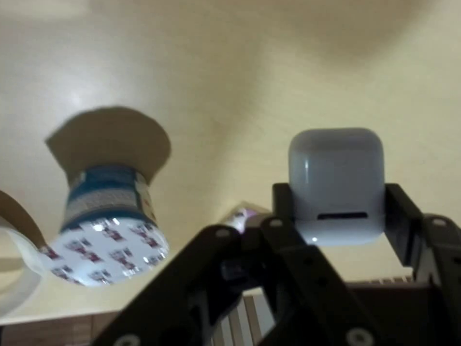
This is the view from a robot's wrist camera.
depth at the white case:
6 inches
